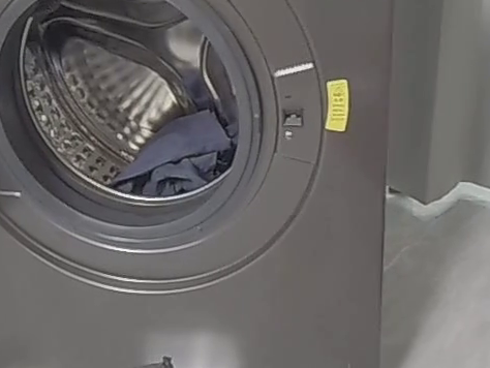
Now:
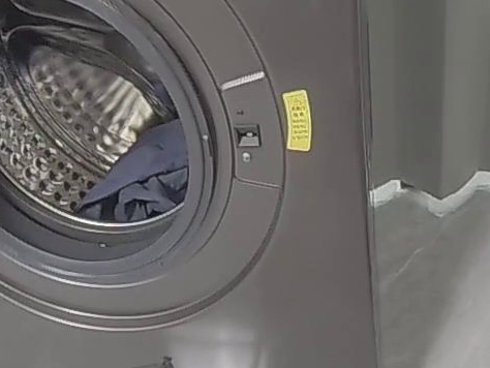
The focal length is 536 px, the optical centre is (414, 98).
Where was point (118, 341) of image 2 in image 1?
[147, 303]
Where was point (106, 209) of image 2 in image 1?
[138, 186]
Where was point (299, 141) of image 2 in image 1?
[336, 122]
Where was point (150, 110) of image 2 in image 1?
[173, 103]
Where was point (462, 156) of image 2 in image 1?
[448, 163]
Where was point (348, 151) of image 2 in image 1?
[375, 135]
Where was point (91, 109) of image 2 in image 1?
[111, 103]
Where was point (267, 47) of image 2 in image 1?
[318, 42]
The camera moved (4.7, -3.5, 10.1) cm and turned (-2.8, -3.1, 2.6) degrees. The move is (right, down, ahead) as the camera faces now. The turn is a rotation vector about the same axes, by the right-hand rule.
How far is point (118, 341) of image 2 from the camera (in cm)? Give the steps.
In image 1: (147, 303)
Lens distortion: too large to triangulate
Depth ~ 52.7 cm
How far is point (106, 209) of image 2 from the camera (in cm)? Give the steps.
In image 1: (138, 186)
Lens distortion: too large to triangulate
Depth ~ 59.6 cm
